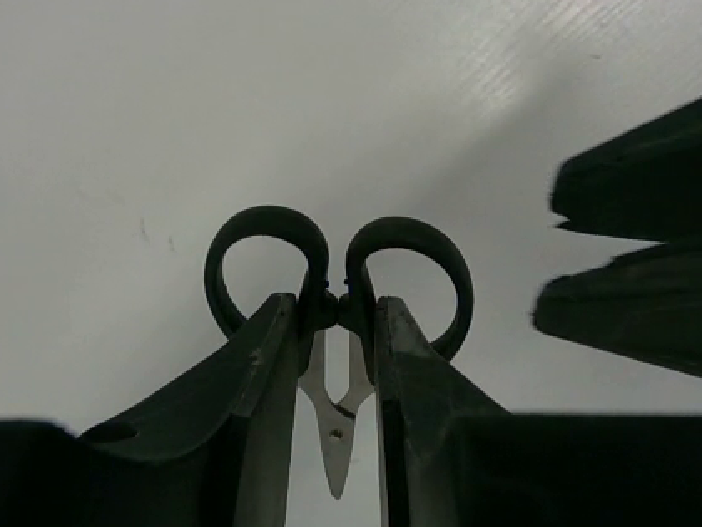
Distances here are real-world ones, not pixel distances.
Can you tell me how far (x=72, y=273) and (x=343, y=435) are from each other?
0.23 metres

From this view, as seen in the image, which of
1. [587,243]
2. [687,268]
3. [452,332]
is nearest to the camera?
[687,268]

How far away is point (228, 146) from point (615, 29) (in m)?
0.19

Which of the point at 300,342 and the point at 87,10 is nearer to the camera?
the point at 300,342

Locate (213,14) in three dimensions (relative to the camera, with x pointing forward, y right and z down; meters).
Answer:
(0.316, -0.068, -0.122)

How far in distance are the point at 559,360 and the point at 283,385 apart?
0.23 m

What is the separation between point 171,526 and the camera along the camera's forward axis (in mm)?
60

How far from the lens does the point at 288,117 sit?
0.32m

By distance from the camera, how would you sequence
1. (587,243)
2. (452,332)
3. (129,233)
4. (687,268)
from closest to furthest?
1. (687,268)
2. (452,332)
3. (587,243)
4. (129,233)

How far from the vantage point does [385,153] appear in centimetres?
32.0

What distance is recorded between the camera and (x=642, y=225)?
0.10m

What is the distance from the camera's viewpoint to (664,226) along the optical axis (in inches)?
3.83

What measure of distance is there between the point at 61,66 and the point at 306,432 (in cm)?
23.0

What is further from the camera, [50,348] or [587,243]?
[50,348]

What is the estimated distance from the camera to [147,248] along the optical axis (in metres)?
0.35

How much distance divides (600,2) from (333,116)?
13.5 cm

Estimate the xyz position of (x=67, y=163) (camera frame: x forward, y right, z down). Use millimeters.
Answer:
(342, -149, -53)

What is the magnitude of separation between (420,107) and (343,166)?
0.05 meters

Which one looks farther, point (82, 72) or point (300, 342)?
point (82, 72)

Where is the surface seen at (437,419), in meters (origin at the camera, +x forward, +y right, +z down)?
(0.080, 0.010, 0.019)

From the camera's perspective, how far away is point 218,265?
13.9 cm

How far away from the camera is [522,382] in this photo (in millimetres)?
337

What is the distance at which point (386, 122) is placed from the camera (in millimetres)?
317
